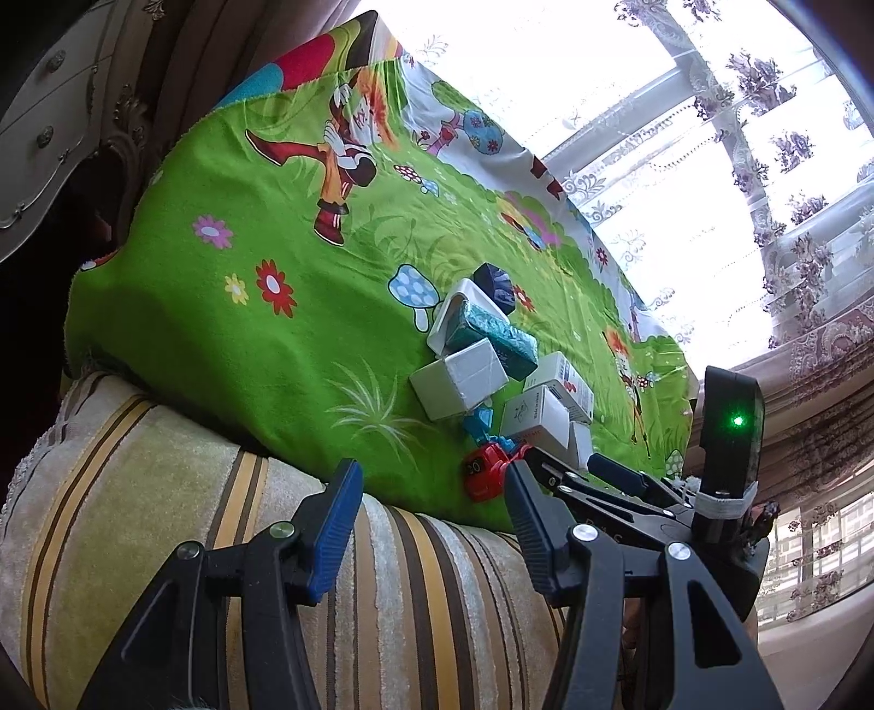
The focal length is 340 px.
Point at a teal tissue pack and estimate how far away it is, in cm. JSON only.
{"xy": [471, 324], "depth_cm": 23.4}
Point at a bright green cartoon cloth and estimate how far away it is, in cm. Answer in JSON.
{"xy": [301, 235], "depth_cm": 20.5}
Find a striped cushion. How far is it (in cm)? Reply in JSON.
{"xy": [432, 615], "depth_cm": 11.5}
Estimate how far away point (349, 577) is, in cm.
11.0
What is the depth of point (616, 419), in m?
0.449
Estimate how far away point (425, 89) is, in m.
0.404
